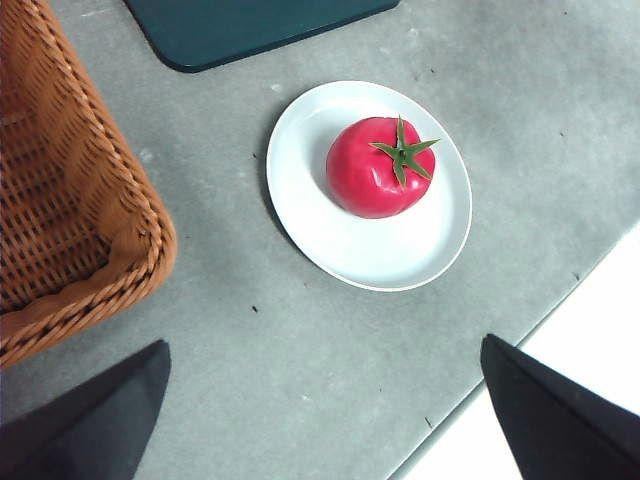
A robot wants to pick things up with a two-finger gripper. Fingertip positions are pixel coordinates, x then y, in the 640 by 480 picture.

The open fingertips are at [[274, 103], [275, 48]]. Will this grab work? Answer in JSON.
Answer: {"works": false, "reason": "misses"}

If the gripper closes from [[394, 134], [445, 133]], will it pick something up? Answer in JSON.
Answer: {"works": false, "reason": "off_balance"}

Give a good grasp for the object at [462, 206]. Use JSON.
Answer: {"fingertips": [[395, 138], [397, 88]]}

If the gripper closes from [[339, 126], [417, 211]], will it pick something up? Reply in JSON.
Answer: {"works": true}

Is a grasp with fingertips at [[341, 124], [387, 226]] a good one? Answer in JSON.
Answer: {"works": true}

